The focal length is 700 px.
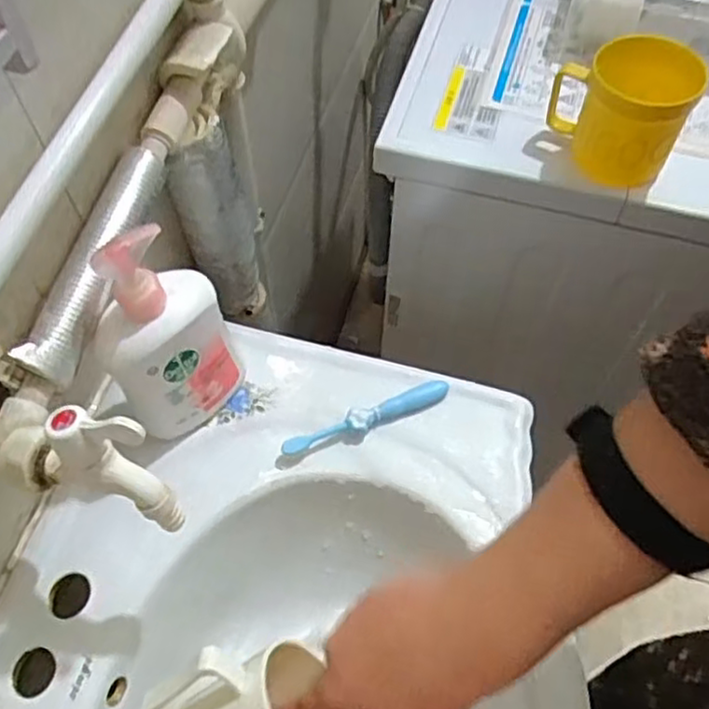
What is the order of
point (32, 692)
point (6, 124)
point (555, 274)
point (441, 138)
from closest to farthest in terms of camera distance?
1. point (6, 124)
2. point (32, 692)
3. point (441, 138)
4. point (555, 274)

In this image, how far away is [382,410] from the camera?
1.860 feet

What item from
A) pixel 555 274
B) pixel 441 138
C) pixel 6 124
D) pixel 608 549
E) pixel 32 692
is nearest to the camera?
pixel 608 549

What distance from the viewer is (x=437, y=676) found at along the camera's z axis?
1.161ft

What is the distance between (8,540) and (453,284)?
48.3 centimetres

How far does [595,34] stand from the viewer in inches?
27.36

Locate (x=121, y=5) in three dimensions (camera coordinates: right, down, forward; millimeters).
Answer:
(-164, -245, 493)

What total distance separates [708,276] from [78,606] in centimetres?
59.5

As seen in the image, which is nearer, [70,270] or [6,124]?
[6,124]

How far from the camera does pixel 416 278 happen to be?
766 mm

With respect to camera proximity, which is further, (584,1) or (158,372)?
(584,1)

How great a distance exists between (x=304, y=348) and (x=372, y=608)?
275 millimetres

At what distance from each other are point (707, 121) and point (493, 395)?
1.095 feet

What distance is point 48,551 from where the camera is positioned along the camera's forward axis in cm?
52.7

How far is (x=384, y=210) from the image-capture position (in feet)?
2.44

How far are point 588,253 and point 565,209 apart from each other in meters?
0.06

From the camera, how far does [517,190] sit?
24.43 inches

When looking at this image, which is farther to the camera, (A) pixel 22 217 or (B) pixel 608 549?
(A) pixel 22 217

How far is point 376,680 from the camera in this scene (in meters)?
0.37

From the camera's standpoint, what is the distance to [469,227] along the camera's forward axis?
2.231 feet

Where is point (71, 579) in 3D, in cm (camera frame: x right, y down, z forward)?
(-20.9, 16.7, 52.0)

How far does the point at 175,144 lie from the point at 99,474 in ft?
0.91

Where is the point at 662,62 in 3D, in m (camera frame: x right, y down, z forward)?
(0.251, -0.237, 0.571)
